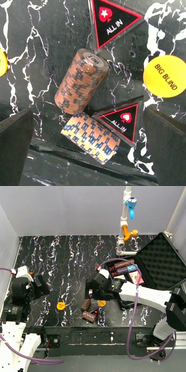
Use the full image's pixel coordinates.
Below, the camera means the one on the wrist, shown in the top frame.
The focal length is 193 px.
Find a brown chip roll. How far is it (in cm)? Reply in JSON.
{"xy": [81, 82], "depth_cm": 20.6}
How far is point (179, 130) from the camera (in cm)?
9.5
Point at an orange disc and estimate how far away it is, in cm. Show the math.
Position in the image: (166, 76)
Opposite edges: (166, 54), (166, 97)
Apparent size = 97 - 54 = 43 px
True size: about 4.8 cm
Distance = focal length * true size / apparent size = 193 * 4.8 / 43 = 21.5 cm
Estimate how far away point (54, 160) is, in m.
0.327
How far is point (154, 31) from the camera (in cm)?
20.0
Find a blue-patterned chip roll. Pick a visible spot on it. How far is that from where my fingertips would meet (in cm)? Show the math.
Where the fingertips would meet: pixel (88, 111), depth: about 14.9 cm
Blue-patterned chip roll: pixel (91, 137), depth: about 23.2 cm
Ahead = object depth - fingertip depth = 23.2 - 14.9 = 8.3 cm
Right of the fingertips: about 0.2 cm
Down from the fingertips: about 4.2 cm
Straight-line distance = sqrt(ahead^2 + right^2 + down^2) = sqrt(8.3^2 + 0.2^2 + 4.2^2) = 9.3 cm
